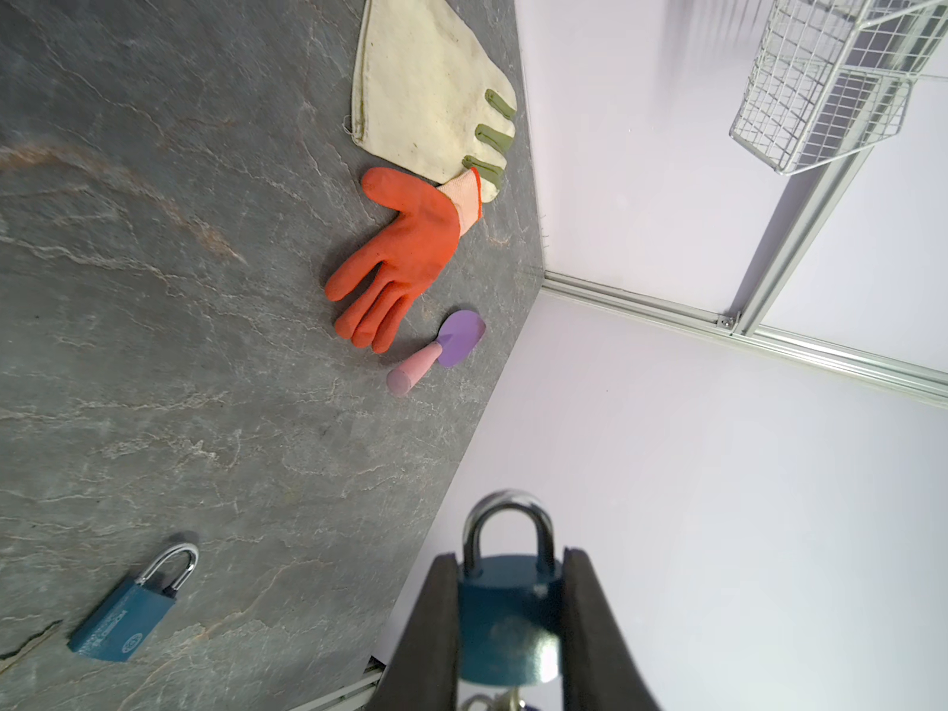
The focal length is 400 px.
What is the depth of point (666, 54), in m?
0.465
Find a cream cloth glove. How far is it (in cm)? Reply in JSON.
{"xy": [432, 95], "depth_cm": 35.3}
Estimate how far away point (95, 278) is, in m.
0.188
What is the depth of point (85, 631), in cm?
21.9
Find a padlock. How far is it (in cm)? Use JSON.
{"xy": [132, 611], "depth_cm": 23.3}
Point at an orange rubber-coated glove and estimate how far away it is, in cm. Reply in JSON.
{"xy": [412, 247], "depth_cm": 36.6}
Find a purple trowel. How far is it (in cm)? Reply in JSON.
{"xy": [464, 329], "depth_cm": 53.2}
